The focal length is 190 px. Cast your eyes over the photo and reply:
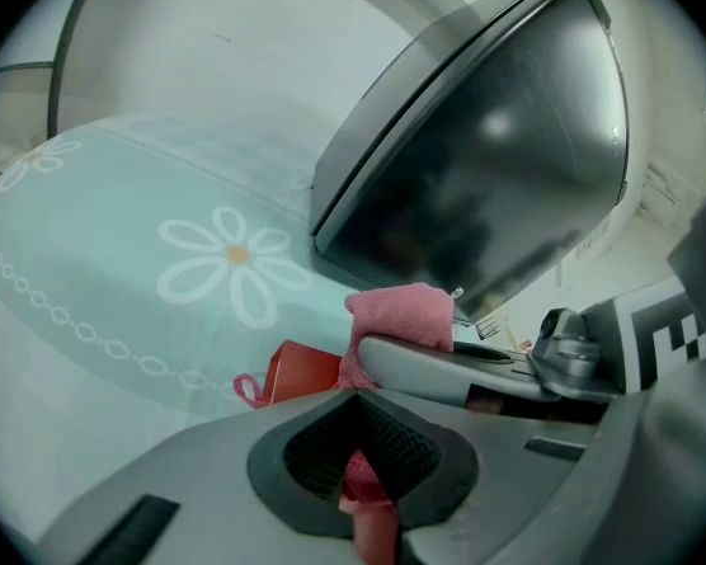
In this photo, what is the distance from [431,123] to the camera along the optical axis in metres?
0.117

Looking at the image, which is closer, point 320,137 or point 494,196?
point 494,196

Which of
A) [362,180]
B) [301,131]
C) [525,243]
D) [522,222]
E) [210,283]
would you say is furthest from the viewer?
[301,131]

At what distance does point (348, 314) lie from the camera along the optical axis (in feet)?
0.686

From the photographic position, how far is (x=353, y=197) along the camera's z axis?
161 millimetres

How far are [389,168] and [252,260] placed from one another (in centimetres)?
14.9

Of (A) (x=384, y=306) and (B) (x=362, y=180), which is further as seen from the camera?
(B) (x=362, y=180)

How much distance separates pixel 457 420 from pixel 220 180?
337 mm

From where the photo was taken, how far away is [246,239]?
18.7cm

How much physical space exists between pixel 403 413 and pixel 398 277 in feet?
0.558

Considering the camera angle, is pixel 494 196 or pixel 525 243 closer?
pixel 494 196

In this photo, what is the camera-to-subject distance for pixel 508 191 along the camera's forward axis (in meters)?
0.156

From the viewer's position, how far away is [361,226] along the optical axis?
0.176m

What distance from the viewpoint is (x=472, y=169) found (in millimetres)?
142

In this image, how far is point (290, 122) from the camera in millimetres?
497

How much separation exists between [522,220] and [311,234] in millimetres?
256

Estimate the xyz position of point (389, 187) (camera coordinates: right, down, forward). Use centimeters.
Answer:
(3.0, -8.1, 15.2)

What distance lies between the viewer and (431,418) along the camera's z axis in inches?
2.48

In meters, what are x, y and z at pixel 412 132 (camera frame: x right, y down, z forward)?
(0.045, -0.116, 0.124)

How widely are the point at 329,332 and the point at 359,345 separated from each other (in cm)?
7.3

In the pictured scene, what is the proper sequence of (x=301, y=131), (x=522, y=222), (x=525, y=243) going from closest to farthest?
(x=522, y=222)
(x=525, y=243)
(x=301, y=131)

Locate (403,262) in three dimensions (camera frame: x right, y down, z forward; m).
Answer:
(0.056, -0.023, 0.210)

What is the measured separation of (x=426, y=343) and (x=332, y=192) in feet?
0.591
